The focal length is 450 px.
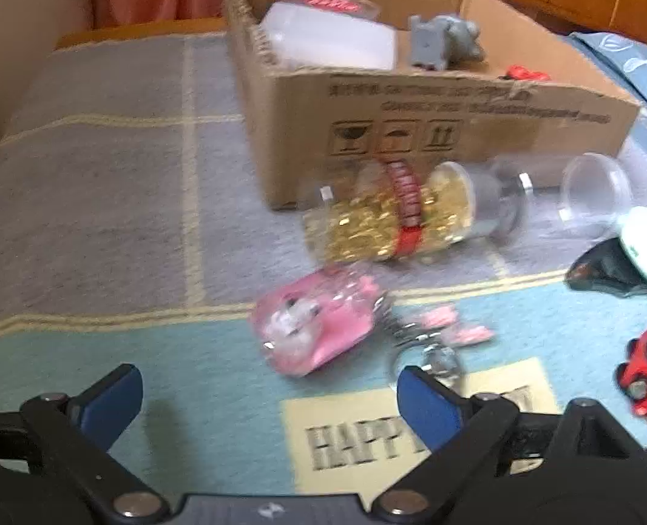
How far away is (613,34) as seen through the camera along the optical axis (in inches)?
33.58

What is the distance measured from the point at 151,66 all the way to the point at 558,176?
0.304 meters

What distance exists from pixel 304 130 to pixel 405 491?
0.158 metres

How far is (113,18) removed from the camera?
0.642 m

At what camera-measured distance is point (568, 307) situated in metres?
0.215

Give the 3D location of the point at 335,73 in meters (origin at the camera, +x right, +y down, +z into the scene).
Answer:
(0.006, -0.076, 0.171)

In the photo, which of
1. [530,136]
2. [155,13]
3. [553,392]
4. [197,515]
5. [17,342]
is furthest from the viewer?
[155,13]

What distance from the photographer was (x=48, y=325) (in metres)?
0.162

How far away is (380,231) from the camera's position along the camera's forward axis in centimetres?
19.0

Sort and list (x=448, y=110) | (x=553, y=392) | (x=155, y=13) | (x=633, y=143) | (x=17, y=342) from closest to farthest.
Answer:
1. (x=17, y=342)
2. (x=553, y=392)
3. (x=448, y=110)
4. (x=633, y=143)
5. (x=155, y=13)

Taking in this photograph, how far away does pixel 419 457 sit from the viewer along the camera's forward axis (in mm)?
155

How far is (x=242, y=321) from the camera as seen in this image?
0.183 meters

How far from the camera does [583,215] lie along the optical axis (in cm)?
24.6

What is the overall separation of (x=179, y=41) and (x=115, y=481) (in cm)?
37.7

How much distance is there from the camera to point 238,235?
21.2cm

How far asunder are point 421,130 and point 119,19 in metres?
0.683

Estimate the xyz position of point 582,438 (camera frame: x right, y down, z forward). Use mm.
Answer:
(56, 37, 80)

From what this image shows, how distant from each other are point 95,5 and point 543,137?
0.778m

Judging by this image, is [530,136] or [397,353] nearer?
[397,353]

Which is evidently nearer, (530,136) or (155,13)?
(530,136)

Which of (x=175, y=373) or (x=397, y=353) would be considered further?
(x=397, y=353)

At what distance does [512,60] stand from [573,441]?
0.373m

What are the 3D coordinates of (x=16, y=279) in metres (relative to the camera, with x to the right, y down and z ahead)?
(-0.138, 0.008, 0.171)
